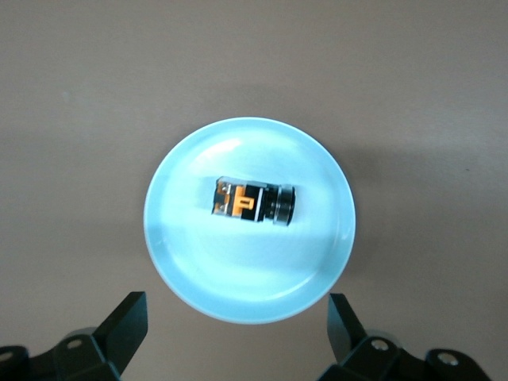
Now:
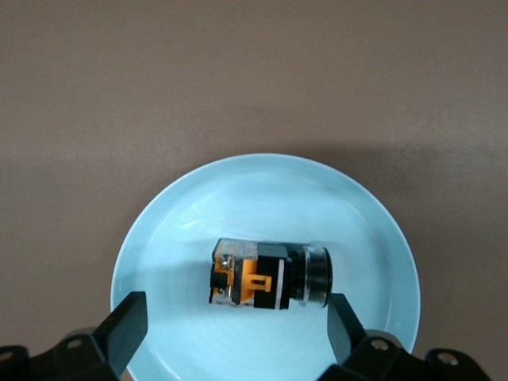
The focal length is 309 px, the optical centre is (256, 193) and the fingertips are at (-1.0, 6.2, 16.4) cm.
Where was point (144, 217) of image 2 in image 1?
[171, 156]
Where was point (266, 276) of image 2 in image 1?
[250, 198]
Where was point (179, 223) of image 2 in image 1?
[195, 163]
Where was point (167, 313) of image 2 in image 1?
[182, 224]
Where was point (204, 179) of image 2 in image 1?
[214, 133]
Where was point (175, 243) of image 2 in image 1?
[191, 177]
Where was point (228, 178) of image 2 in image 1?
[231, 133]
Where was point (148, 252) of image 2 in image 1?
[171, 181]
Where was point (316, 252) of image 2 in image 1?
[286, 188]
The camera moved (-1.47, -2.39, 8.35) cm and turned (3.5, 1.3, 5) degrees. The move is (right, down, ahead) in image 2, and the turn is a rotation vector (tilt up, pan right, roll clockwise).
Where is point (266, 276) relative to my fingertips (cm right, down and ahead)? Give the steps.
Same point in image 1: (250, 198)
Lens distortion: small
Corrected for the turn = (250, 198) rotated by (-3.5, -1.3, -5) degrees = (244, 218)
Shift in y = 218 - 276 = -58 px
Pixels from centre = 218 - 193 = 25 px
Depth = (focal length * move down - pixels from centre * move ahead) / shift = (309 * (-2.39) - 25 * 8.35) / (-58) = (-738.51 - 208.75) / (-58) = -947.26 / (-58) = 16.3 cm
Right of the camera = (x - centre x) * depth / focal length = (266 - 256) * 16.3 / 309 = 0.5 cm
Down from the camera = (y - centre y) * depth / focal length = (276 - 193) * 16.3 / 309 = 4.4 cm
From the fingertips = (right, down, depth) - fingertips = (0.5, 4.4, 16.3) - (-1.0, 6.2, 16.4) = (1.5, -1.8, -0.1) cm
Would closing now pinch that exact spot? no
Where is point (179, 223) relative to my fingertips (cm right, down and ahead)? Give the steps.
Same point in image 1: (195, 163)
Lens distortion: small
Corrected for the turn = (195, 163) rotated by (-3.5, -1.3, -5) degrees = (186, 188)
Shift in y = 188 - 223 = -35 px
Pixels from centre = 188 - 193 = -5 px
Depth = (focal length * move down - pixels from centre * move ahead) / shift = (309 * (-2.39) - (-5) * 8.35) / (-35) = (-738.51 - (-41.75)) / (-35) = -696.76 / (-35) = 19.9 cm
Right of the camera = (x - centre x) * depth / focal length = (179 - 256) * 19.9 / 309 = -5.0 cm
Down from the camera = (y - centre y) * depth / focal length = (223 - 193) * 19.9 / 309 = 1.9 cm
From the fingertips = (right, down, depth) - fingertips = (-5.0, 1.9, 19.9) - (-1.0, 6.2, 16.4) = (-4.0, -4.3, 3.5) cm
Would closing now pinch that exact spot? no
